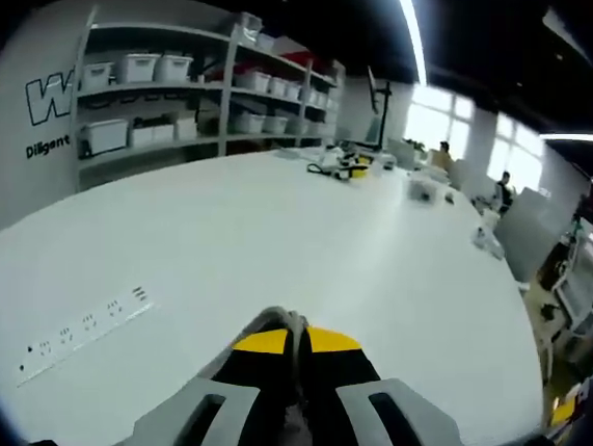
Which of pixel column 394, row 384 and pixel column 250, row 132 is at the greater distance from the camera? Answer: pixel column 250, row 132
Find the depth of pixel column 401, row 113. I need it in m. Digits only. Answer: 4.53
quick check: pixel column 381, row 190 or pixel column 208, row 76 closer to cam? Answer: pixel column 381, row 190
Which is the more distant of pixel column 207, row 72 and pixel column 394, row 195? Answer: pixel column 207, row 72
